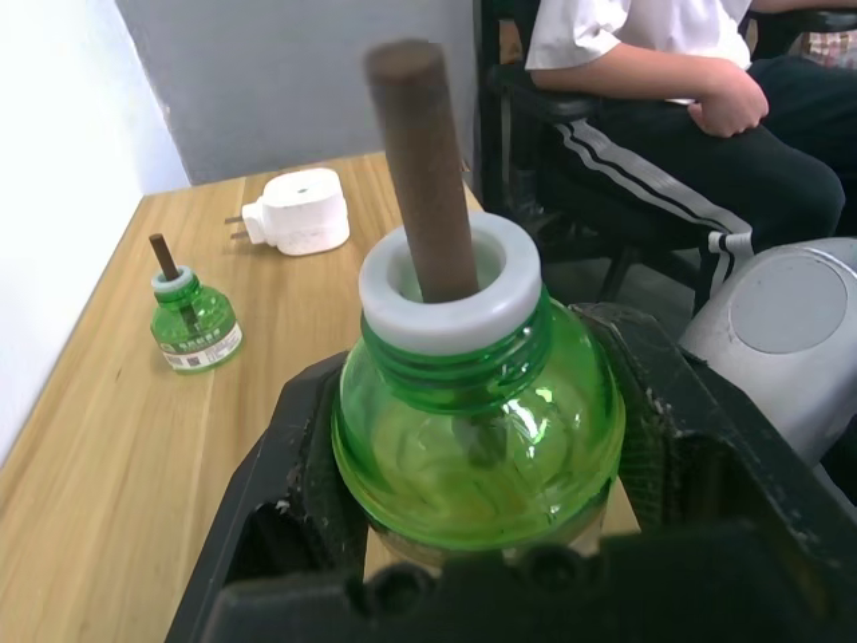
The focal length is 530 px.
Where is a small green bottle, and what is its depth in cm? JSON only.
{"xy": [194, 324], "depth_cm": 27.2}
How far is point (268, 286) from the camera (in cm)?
34.3
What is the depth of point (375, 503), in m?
0.072
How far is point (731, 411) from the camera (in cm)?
6.5
